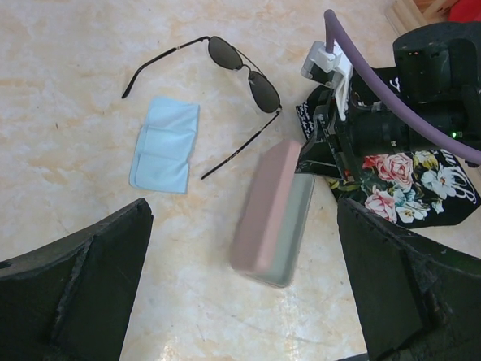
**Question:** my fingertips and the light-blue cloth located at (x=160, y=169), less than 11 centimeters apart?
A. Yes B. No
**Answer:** B

